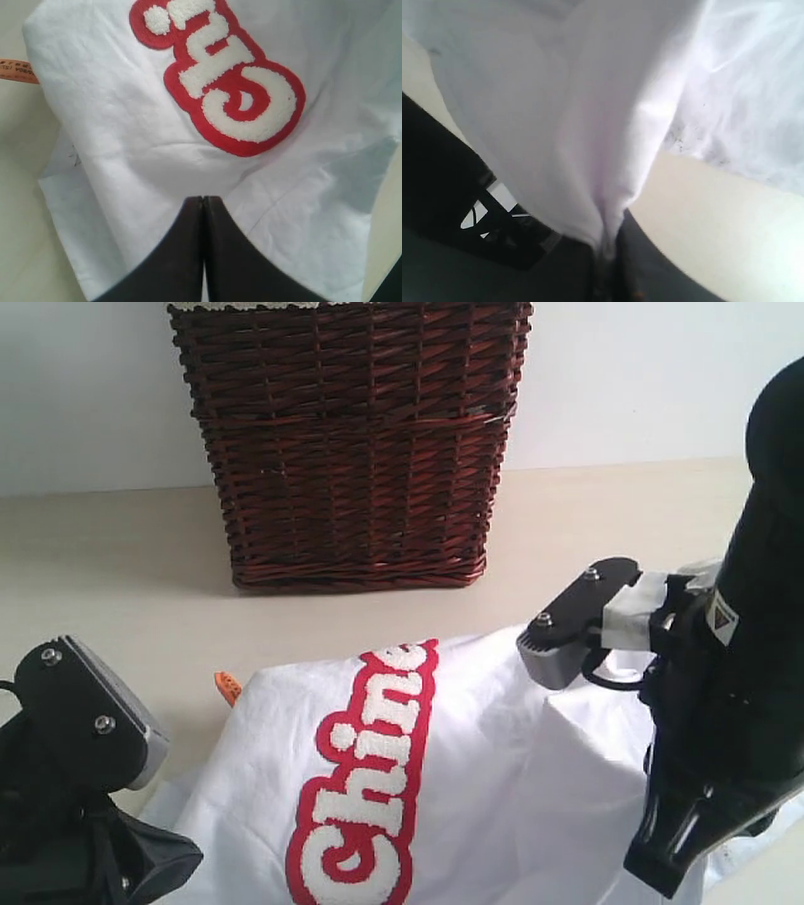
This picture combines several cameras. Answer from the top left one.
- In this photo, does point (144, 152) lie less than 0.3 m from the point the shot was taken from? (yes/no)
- yes
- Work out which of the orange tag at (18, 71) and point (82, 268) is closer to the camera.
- It's point (82, 268).
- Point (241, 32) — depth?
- That's 0.232 m.
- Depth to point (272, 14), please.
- Depth: 0.239 m.
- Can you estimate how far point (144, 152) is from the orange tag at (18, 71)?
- Around 0.151 m.
